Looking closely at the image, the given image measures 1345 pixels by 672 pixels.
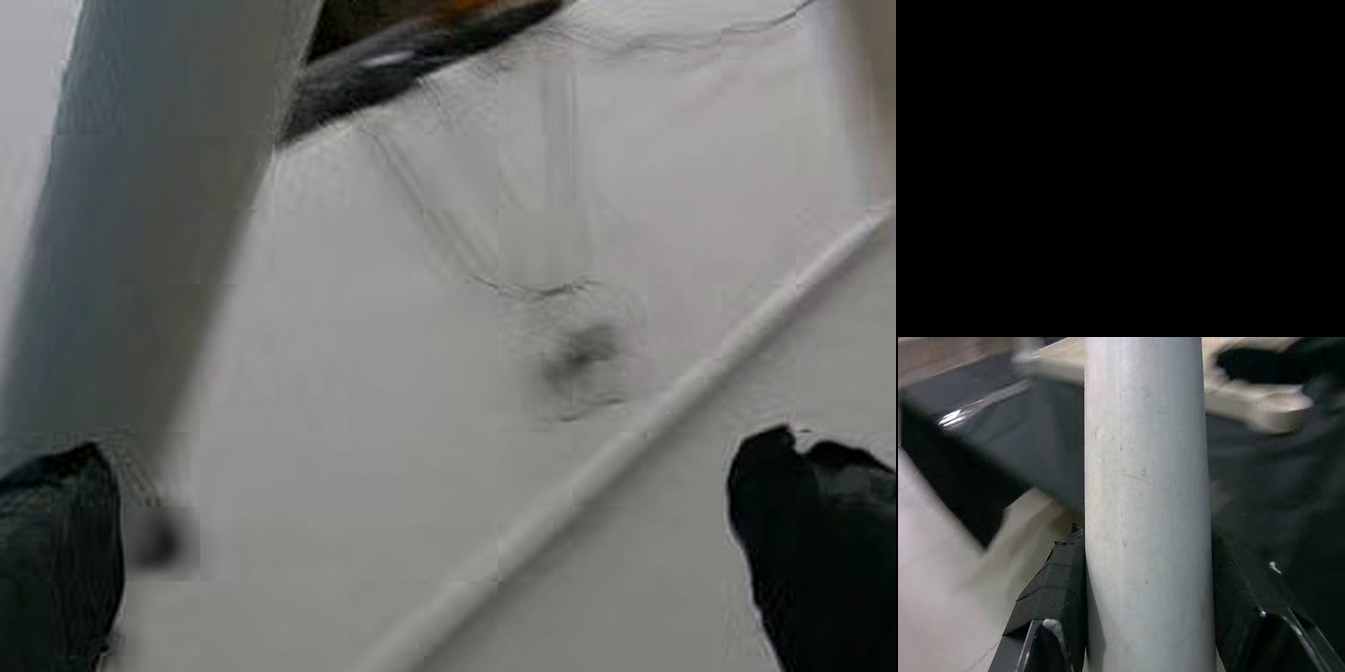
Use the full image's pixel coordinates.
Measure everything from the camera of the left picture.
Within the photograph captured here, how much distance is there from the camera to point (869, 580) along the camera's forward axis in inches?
3.17

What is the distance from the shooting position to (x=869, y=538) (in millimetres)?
82

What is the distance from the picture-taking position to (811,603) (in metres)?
0.090

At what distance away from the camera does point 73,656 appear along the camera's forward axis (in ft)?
0.283

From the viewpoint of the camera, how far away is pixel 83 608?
0.089 meters

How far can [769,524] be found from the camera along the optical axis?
0.099 metres

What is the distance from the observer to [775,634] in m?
0.100

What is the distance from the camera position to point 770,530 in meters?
0.098

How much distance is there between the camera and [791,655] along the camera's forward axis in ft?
0.314
